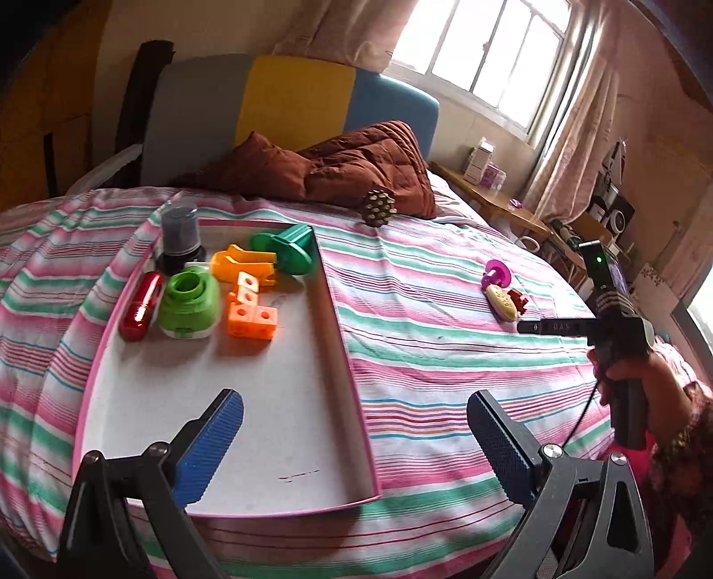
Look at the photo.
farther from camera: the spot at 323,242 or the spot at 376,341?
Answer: the spot at 323,242
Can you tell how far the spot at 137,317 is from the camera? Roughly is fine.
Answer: around 17 centimetres
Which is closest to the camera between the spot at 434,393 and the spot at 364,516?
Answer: the spot at 364,516
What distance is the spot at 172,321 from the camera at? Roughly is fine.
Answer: around 17 centimetres
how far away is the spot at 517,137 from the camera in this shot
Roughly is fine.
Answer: around 121 centimetres
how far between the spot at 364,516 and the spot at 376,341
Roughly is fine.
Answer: around 16 centimetres
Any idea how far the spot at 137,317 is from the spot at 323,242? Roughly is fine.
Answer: around 26 centimetres
